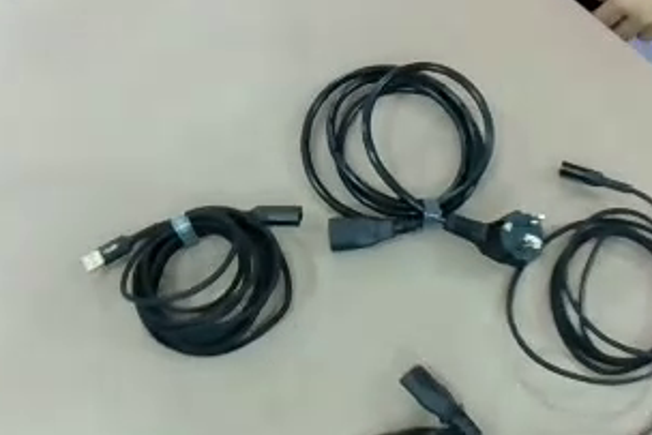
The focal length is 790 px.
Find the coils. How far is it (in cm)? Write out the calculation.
Pixel: (209, 279)
Edge pixels: (121, 281), (292, 281)
Size in pixels = 292 - 121 = 171 px
Real size: about 11.8 cm
Depth = focal length * real size / size in pixels = 790 * 11.8 / 171 = 54.5 cm
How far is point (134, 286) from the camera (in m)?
0.499
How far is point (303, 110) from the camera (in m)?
0.570
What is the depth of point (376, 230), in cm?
53.3
